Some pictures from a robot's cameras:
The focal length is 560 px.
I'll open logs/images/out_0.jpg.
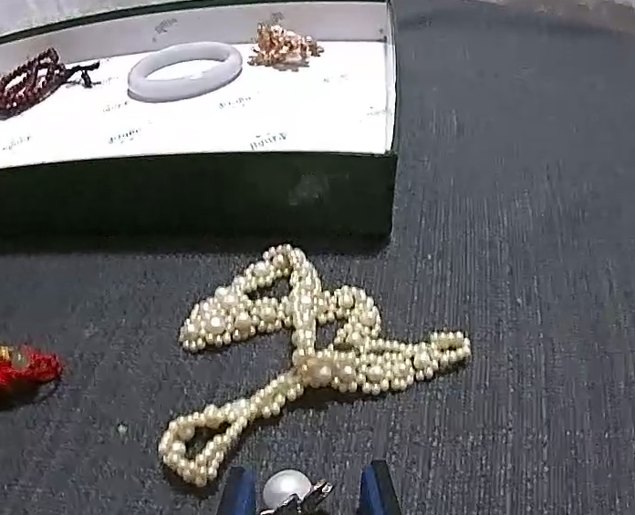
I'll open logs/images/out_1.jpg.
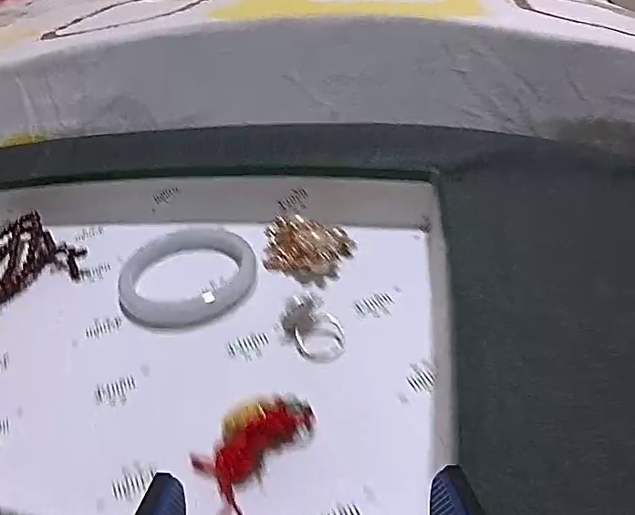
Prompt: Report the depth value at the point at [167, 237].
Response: I'd say 11.3 in.

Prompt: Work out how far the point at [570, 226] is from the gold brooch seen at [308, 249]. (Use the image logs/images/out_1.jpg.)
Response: 6.5 in

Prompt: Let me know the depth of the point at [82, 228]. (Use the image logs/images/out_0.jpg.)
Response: Looks like 8.0 in.

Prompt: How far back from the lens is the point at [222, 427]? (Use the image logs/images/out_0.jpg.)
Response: It's roughly 5.5 in from the lens.

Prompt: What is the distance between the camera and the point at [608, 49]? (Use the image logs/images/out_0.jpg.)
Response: 15.6 in or so.

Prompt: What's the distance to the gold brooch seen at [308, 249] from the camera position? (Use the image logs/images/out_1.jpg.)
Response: The gold brooch seen at [308, 249] sits about 10.4 in away.

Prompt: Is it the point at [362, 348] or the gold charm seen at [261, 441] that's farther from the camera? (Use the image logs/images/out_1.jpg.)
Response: It's the point at [362, 348].

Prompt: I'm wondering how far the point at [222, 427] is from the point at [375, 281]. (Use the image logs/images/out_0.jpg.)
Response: That's roughly 2.8 in.

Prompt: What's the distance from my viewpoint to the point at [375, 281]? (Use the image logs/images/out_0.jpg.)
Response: Roughly 7.1 in.

